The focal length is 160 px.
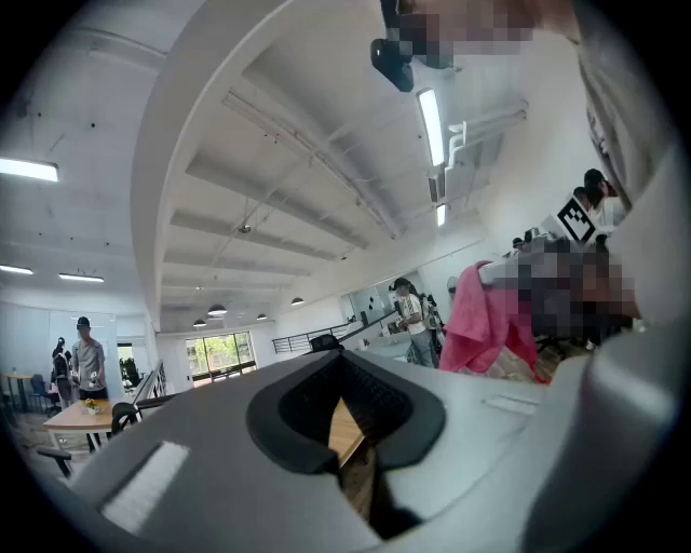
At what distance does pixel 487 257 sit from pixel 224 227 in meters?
7.351

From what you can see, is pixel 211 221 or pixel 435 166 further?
pixel 211 221

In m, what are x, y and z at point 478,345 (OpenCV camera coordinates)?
(0.157, 0.082, 0.146)

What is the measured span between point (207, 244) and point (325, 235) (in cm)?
331.7

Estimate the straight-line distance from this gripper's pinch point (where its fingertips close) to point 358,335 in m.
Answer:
2.462

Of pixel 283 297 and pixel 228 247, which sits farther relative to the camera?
pixel 283 297

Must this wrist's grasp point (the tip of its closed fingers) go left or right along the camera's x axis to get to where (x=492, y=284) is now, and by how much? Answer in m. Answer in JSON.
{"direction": "right", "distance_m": 0.166}

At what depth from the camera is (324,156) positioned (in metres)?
1.997

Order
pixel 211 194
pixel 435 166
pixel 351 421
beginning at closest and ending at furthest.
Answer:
1. pixel 351 421
2. pixel 435 166
3. pixel 211 194

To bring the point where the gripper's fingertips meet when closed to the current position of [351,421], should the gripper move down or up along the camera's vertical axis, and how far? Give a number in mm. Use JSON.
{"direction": "down", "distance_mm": 699}

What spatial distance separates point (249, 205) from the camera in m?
2.855

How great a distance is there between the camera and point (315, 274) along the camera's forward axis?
7061 mm

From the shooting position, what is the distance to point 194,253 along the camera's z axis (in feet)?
11.530

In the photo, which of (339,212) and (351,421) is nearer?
(351,421)

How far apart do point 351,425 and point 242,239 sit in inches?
163.45

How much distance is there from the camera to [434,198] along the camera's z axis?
2.702 meters

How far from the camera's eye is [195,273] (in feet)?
13.651

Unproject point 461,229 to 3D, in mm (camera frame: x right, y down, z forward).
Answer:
(3942, -1471, 4575)

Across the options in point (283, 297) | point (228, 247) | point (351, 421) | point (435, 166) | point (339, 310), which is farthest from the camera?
point (283, 297)

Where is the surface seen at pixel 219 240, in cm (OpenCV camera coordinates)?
(-303.6, -84.2, 347.0)

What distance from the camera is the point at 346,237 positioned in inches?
195.57

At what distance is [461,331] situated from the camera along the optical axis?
15.3 centimetres

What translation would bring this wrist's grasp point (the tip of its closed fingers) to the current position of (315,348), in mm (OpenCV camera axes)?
(-268, 690, 1426)

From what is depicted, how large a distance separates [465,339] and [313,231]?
186.61 inches

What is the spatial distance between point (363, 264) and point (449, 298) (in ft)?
10.763

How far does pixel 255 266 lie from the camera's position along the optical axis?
523.8 centimetres

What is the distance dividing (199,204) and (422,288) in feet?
21.335
